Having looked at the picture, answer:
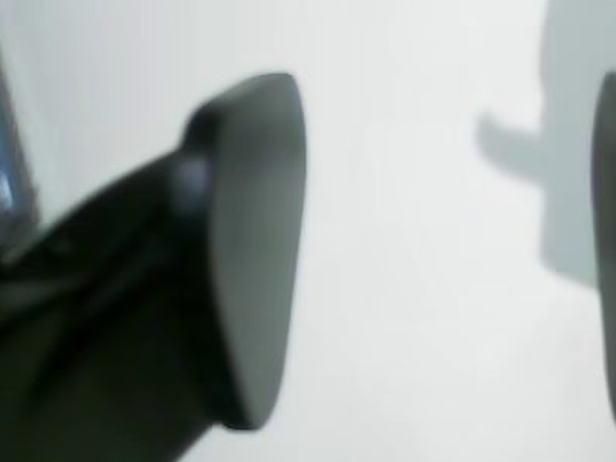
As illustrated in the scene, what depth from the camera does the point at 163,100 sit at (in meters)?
0.354

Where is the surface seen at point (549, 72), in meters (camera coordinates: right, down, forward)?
(0.056, -0.037, 0.185)

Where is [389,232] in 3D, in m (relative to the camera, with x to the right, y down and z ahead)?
(0.024, 0.000, 0.243)

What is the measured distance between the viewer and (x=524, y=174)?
19.7cm

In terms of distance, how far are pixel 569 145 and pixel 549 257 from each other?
2.8 centimetres

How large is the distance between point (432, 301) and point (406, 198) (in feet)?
0.098

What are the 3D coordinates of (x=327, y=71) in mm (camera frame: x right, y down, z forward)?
(7, -49, 257)

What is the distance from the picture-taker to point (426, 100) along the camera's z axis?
0.221m

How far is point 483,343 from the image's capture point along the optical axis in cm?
21.8

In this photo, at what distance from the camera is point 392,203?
0.241 metres

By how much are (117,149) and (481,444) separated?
0.239 metres

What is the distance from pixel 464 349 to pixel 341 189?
0.066m

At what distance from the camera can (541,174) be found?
19.2cm

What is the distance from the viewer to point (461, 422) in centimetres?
23.0

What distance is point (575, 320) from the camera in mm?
190

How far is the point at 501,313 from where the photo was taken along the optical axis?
0.211 metres
